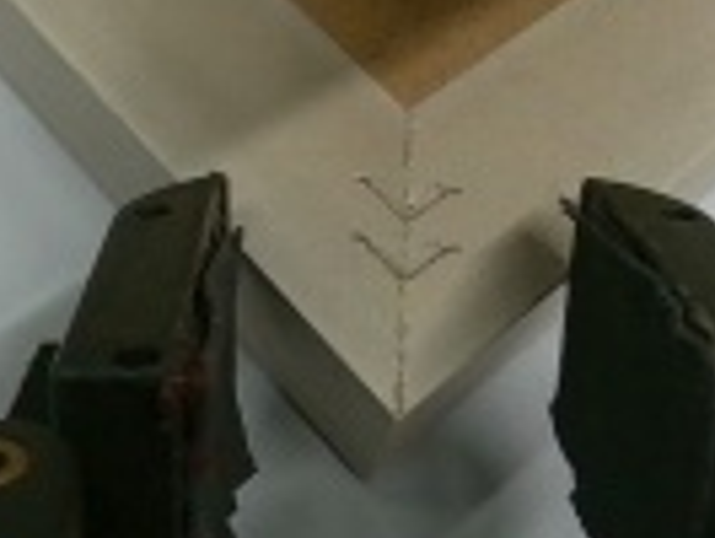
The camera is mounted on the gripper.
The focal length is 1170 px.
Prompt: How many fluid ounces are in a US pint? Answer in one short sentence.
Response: A US pint is 16 US fluid ounces.

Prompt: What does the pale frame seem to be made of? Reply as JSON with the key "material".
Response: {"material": "wood"}

Prompt: how far apart the corner joint located at [400, 223] and pixel [346, 169]
Response: Approx. 0.3 inches

Prompt: What's the depth of pixel [346, 169] in this frame?
Response: Approx. 4.0 inches

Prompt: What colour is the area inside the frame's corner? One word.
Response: Brown

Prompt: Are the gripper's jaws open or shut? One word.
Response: Open

